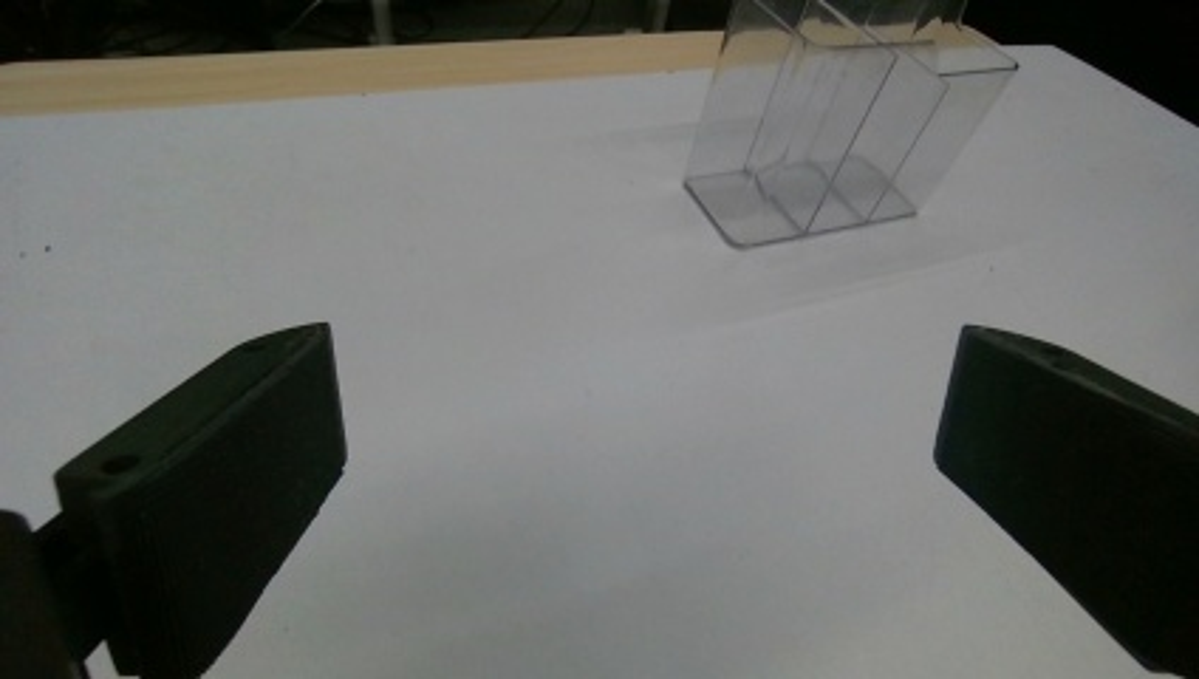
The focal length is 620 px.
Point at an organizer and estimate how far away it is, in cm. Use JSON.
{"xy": [855, 89], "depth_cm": 25.5}
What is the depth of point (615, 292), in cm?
27.2
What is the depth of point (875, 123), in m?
0.27
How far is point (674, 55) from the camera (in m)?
0.47
